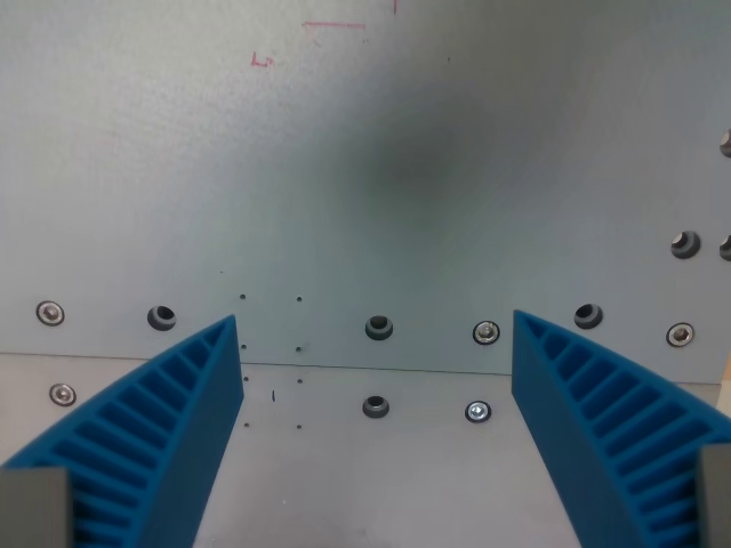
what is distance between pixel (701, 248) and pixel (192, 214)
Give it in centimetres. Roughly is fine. 24 centimetres or so.
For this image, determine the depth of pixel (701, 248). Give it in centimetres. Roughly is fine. Maybe 33 centimetres.
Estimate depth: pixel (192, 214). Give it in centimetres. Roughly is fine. 32 centimetres.
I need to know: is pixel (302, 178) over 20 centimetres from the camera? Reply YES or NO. YES
